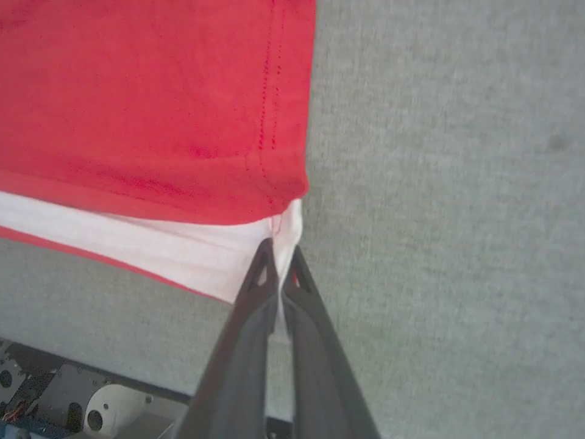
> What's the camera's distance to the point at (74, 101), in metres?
0.132 m
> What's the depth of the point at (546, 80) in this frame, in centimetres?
12.2 cm
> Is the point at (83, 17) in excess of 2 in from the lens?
yep
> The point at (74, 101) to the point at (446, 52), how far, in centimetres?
16.5 cm
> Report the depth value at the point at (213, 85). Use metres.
0.119 m
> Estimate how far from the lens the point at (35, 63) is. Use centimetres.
13.6 cm
